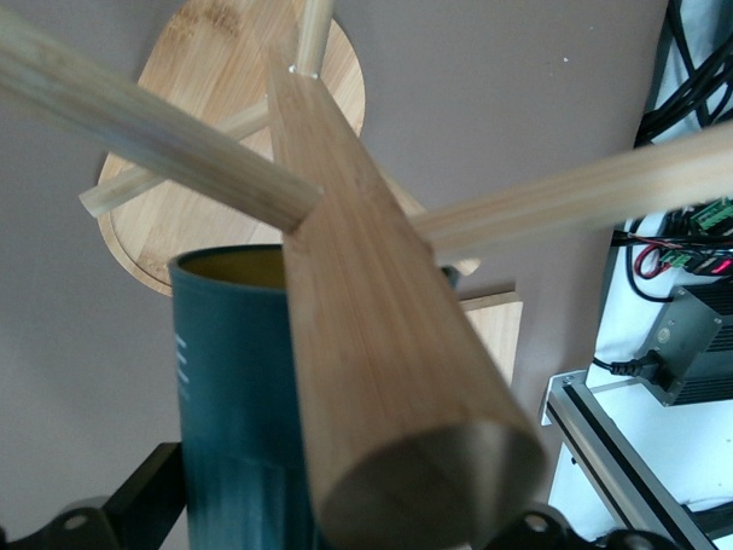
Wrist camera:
To line the gripper up with the wooden mug tree, it needs to move 2cm to the right.
The TCP must translate sideways to align with the cutting board at (205,67), by 7cm to the left.
The TCP, moving up or down in the tool frame to center on the cutting board at (205,67), needs to go 18cm up.
The along-axis distance from the fingertips to the cutting board at (205,67) works out to 12cm.
For the jaws to point directly at the wooden mug tree, the camera frame direction is up.
